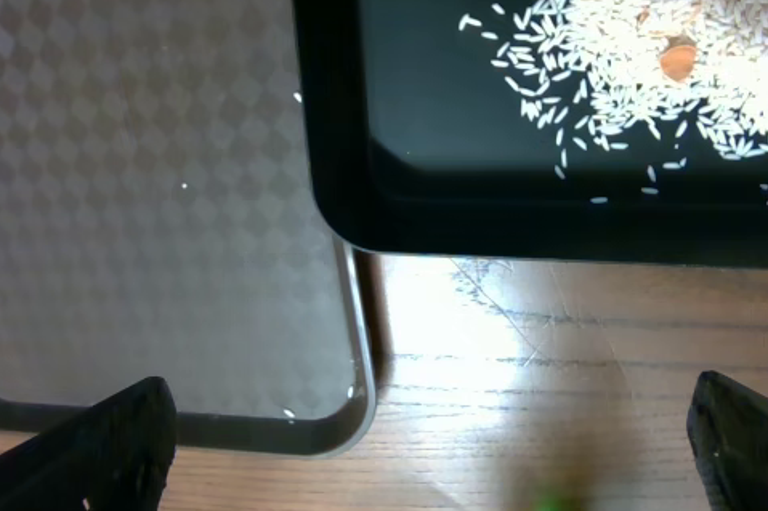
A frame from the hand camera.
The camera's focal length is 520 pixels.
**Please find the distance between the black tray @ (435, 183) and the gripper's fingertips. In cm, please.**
about 14.1cm

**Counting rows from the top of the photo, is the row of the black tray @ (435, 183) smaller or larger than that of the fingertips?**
smaller

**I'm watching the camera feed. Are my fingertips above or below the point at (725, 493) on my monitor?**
above

